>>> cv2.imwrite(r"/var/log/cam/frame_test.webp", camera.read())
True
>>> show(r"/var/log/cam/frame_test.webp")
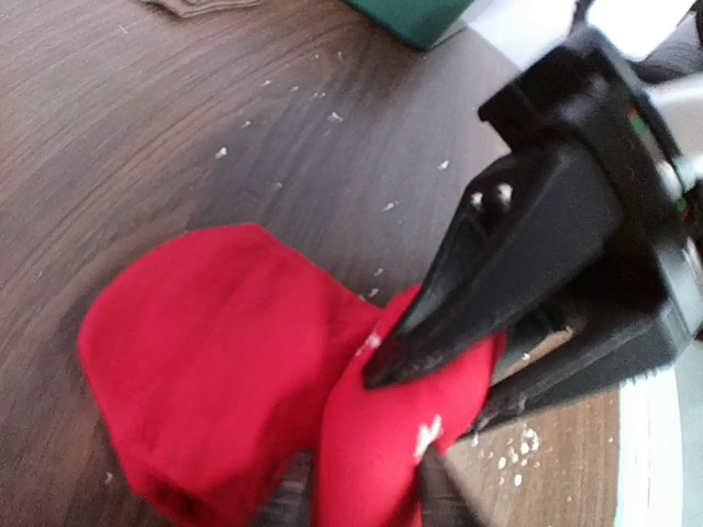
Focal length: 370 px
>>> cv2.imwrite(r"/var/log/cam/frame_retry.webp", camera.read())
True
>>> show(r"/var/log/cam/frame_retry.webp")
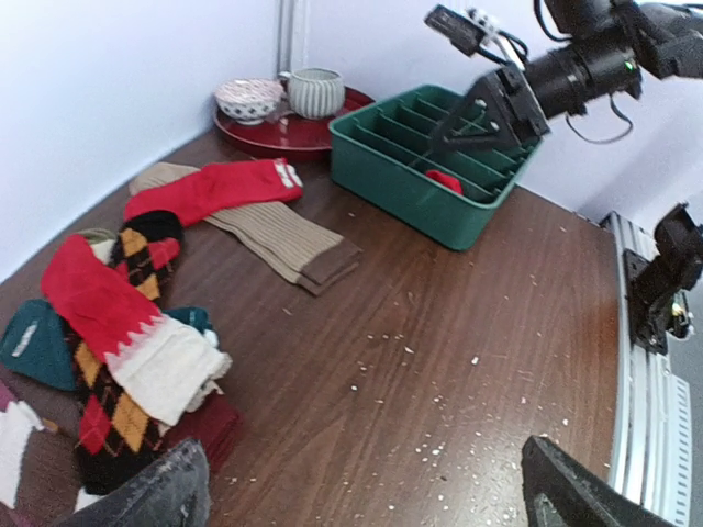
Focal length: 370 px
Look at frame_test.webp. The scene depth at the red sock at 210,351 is nine centimetres.
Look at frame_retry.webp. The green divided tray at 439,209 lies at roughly forty-one centimetres from the camera.
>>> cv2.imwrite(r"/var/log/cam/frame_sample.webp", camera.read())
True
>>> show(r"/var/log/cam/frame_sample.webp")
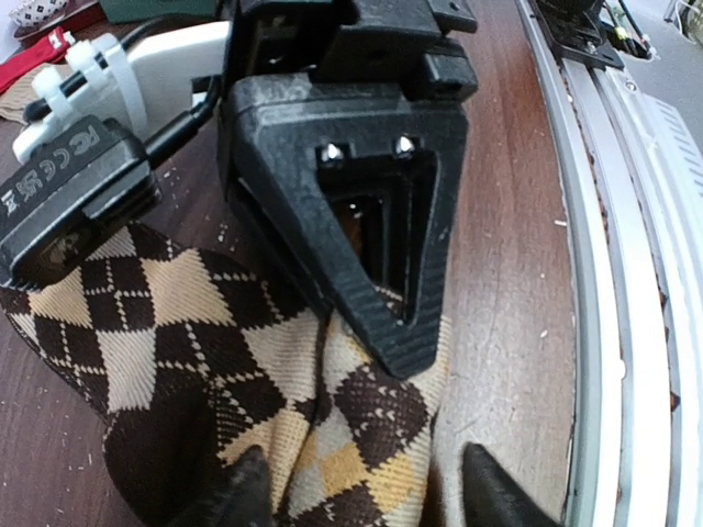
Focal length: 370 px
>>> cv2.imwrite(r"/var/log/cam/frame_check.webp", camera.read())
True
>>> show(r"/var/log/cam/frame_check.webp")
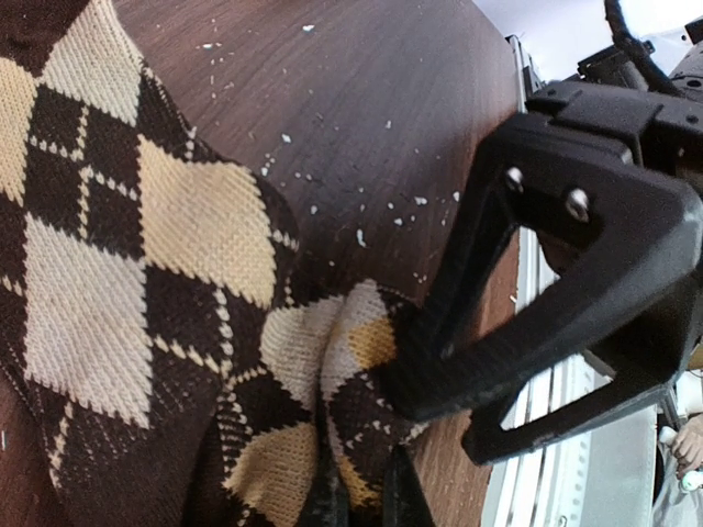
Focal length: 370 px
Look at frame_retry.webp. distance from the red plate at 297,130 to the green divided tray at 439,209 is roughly thirty-two centimetres
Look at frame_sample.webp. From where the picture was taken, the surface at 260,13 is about six centimetres away.
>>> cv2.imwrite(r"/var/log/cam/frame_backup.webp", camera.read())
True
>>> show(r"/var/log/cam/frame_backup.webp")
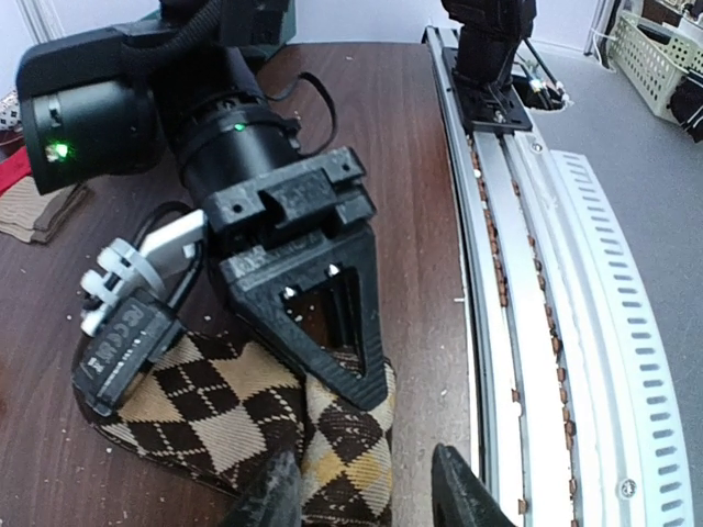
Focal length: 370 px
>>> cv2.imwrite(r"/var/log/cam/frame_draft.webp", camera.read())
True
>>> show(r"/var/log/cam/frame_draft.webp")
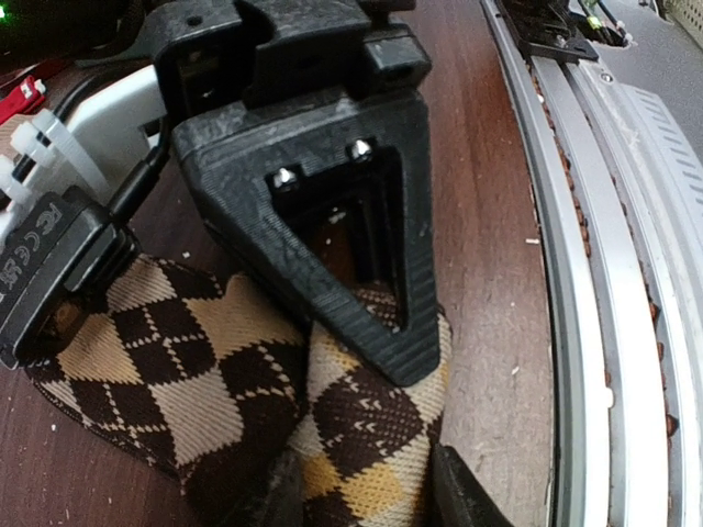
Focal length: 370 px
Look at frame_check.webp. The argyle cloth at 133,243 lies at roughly seven centimetres from the camera.
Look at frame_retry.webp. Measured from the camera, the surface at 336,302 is thirty-seven centimetres away.
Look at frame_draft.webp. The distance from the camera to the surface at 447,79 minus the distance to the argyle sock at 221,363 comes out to ten centimetres.
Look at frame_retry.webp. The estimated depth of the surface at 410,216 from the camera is forty-five centimetres.
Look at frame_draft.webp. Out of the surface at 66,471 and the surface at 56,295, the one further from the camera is the surface at 66,471.
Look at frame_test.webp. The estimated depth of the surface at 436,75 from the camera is twenty-six centimetres.
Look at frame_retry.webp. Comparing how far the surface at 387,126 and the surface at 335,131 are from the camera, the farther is the surface at 387,126.
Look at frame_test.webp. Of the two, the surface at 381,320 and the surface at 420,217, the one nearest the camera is the surface at 381,320.
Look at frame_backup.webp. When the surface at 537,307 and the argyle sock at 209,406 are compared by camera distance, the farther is the surface at 537,307.
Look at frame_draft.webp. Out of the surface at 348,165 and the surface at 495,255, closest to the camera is the surface at 348,165.
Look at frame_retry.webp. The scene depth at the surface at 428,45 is fifty-seven centimetres.
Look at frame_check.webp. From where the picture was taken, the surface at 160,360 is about six centimetres away.
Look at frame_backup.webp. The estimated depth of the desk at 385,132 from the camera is thirty-one centimetres.
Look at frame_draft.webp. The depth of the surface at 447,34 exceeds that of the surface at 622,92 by five centimetres.
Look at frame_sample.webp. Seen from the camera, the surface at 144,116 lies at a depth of eight centimetres.
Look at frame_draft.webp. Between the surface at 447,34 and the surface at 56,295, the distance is thirty centimetres.
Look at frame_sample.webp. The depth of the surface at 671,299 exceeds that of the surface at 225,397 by two centimetres.
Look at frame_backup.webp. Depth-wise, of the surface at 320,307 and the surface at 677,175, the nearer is the surface at 320,307.
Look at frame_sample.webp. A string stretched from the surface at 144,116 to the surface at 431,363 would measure eleven centimetres.
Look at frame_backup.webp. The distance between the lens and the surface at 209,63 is fifteen centimetres.
